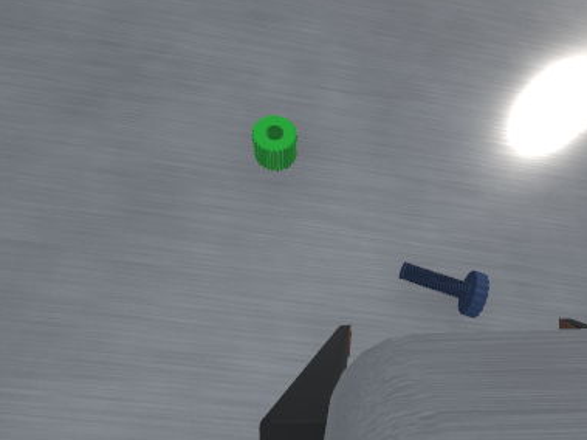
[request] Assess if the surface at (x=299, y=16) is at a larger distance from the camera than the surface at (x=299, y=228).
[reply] yep
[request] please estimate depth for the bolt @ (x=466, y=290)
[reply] 15.7 cm
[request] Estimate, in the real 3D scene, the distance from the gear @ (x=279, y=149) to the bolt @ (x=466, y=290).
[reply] 10.0 cm
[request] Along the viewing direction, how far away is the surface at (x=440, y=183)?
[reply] 19.1 cm
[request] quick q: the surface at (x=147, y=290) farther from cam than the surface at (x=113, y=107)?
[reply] nope
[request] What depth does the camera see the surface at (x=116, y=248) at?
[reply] 17.8 cm
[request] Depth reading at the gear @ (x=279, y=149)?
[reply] 17.7 cm
